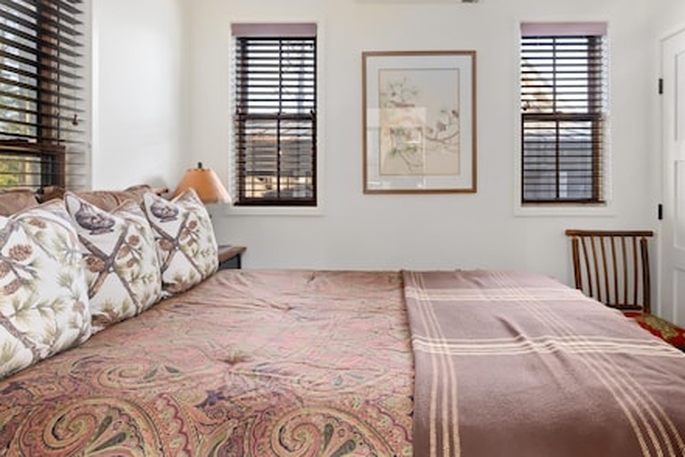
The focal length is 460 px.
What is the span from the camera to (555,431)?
86 centimetres

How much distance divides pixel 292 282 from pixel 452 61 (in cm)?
181

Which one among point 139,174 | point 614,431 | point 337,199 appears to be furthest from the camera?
point 337,199

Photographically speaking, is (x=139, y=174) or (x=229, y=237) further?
(x=229, y=237)

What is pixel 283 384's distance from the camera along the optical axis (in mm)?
1058

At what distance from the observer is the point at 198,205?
2.26 metres

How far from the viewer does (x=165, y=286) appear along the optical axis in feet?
6.23

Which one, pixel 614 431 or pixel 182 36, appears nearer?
pixel 614 431

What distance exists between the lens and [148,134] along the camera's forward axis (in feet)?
8.81

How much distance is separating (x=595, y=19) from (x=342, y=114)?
1786 mm

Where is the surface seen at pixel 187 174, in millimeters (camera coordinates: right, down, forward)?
(-916, -331, 2871)

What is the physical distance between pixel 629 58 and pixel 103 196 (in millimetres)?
3107

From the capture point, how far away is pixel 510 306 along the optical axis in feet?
5.41

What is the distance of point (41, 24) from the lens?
1.95 metres

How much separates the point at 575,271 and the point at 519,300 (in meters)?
1.43

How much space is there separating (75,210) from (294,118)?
6.01ft

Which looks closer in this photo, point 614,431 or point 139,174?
point 614,431

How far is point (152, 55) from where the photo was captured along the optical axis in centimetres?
268

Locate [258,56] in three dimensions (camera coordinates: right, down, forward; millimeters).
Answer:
(-568, -1190, 3188)

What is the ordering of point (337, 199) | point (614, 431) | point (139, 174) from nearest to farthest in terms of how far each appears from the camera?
1. point (614, 431)
2. point (139, 174)
3. point (337, 199)

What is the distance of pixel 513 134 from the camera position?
2943 mm

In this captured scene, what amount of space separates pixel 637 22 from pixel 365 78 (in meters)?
1.83

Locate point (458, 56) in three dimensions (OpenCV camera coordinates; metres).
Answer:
(0.77, -1.13, 2.91)
